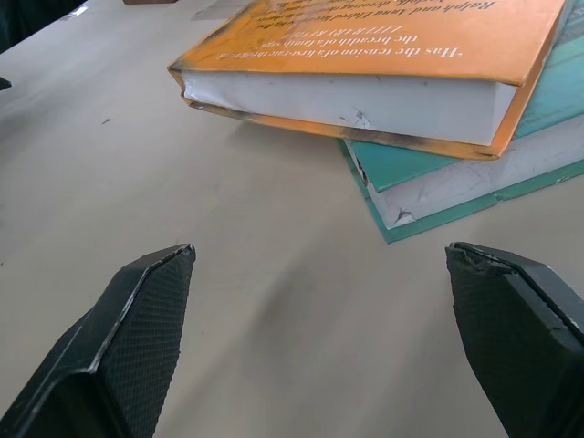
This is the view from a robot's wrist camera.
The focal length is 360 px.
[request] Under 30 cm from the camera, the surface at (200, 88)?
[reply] Yes
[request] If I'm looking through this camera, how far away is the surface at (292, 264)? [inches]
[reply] 6.0 in
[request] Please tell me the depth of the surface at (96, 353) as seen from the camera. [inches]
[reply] 2.2 in
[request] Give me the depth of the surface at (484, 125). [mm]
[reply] 116 mm
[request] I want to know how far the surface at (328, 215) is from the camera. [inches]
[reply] 6.4 in
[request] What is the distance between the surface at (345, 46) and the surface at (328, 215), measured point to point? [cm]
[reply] 7.1 cm
